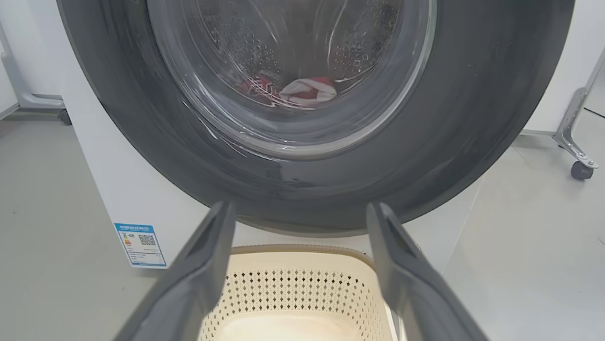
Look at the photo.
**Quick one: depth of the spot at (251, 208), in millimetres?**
Close to 421 millimetres.

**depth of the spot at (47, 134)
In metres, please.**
Roughly 1.065 metres.

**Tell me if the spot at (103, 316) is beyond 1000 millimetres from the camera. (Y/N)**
N.

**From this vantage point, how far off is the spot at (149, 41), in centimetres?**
38.4 centimetres, roughly.

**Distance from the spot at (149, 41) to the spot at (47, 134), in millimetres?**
940 millimetres or so.

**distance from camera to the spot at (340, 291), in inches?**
Roughly 21.1 inches from the viewpoint.

